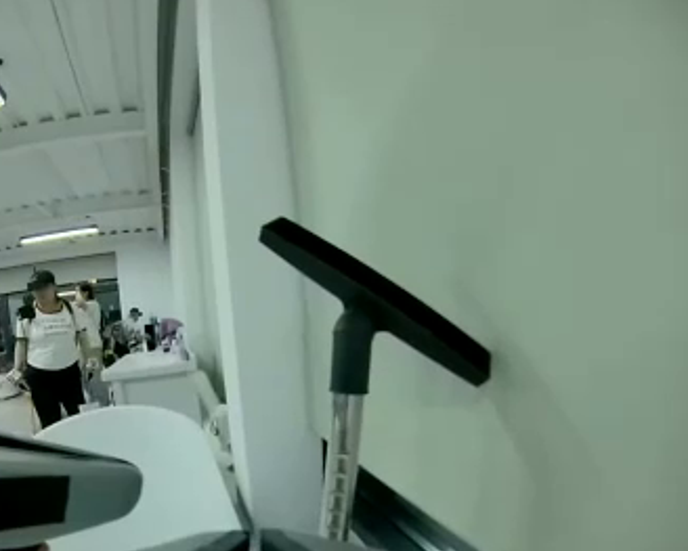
**Is the nozzle located at (378, 302) or is pixel (93, 438) the farther one from the camera? Tell me briefly.**
Pixel (93, 438), I'd say.

**Find which of pixel (59, 122) and pixel (431, 508) lies farther from the camera. Tell me briefly.**
Pixel (59, 122) is deeper.

**Pixel (305, 122) and pixel (529, 210): which is further from the camera? Tell me briefly.**
Pixel (305, 122), by depth.

**Can you tell how far pixel (353, 353) is from the camera? Tell me briefly.**
Maybe 290 millimetres.

**Could you estimate how far pixel (244, 89) is from the camera? Tell me briefly.**
Maybe 755 millimetres.

**What's the straight distance from pixel (431, 508) over to the nozzle located at (378, 302)? Tell me briefly.**
292 millimetres

